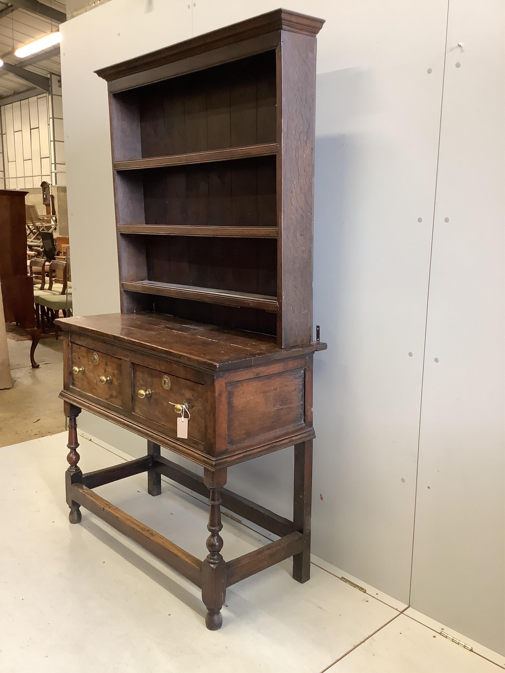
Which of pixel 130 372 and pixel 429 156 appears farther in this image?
pixel 130 372

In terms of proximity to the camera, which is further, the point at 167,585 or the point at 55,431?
the point at 55,431

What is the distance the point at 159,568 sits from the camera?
222 centimetres

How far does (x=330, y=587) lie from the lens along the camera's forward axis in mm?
2088

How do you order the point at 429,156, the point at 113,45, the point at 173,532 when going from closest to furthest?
the point at 429,156 < the point at 173,532 < the point at 113,45

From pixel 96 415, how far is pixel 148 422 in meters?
0.43

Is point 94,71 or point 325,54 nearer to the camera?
point 325,54

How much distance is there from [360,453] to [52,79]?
13.3 meters

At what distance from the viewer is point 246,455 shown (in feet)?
5.93

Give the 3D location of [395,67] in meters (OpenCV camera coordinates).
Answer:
(0.45, -0.84, 1.80)

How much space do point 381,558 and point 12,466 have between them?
2.10 m

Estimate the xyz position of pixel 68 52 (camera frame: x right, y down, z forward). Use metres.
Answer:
(-1.04, -1.60, 3.27)

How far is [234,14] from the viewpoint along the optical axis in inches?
91.0

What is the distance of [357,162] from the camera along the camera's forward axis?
195 cm

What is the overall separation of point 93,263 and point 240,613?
2151 mm

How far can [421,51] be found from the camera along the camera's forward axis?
1.73 m

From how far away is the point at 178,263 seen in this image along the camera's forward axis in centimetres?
253

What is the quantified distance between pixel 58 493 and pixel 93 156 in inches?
71.0

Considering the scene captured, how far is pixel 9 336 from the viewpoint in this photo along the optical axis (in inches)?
278

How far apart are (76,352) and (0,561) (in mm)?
865

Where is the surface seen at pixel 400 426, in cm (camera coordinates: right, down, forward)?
(49, 30, 194)

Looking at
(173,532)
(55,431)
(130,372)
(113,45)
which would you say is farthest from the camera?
(55,431)

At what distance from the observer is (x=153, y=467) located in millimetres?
2758
